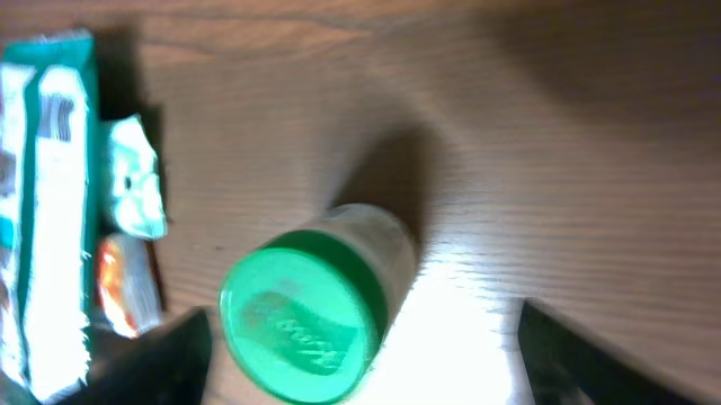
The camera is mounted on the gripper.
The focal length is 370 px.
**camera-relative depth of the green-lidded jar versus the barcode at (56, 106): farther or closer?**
closer

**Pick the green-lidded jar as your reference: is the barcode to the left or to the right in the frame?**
left

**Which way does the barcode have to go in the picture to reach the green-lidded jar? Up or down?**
down

